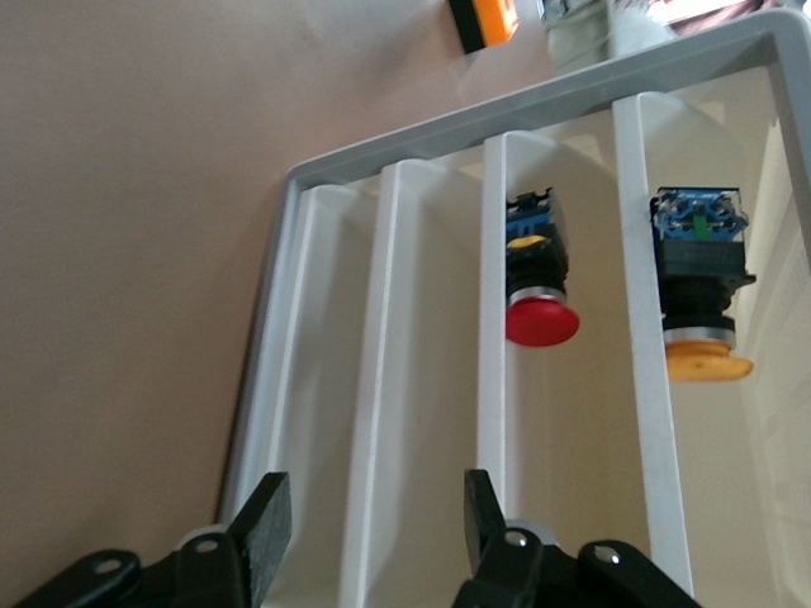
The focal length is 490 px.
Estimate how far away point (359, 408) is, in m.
0.247
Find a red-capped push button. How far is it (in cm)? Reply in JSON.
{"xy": [539, 322], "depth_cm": 23.1}
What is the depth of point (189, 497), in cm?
25.2
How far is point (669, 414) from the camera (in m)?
0.183
